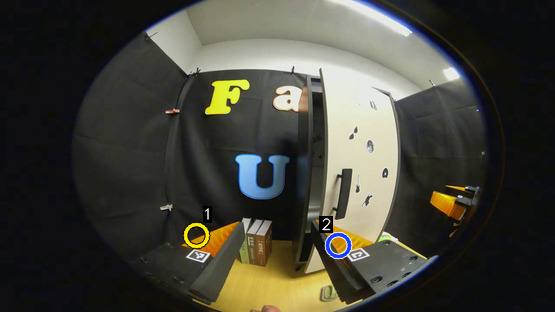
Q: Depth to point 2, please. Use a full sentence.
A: Point 2 is at a depth of 86 mm.
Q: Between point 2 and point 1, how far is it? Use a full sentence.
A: Point 2 lies at a distance from point 1 of about 1043 mm.
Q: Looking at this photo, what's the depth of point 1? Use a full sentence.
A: The distance from the camera to point 1 is 719 mm.
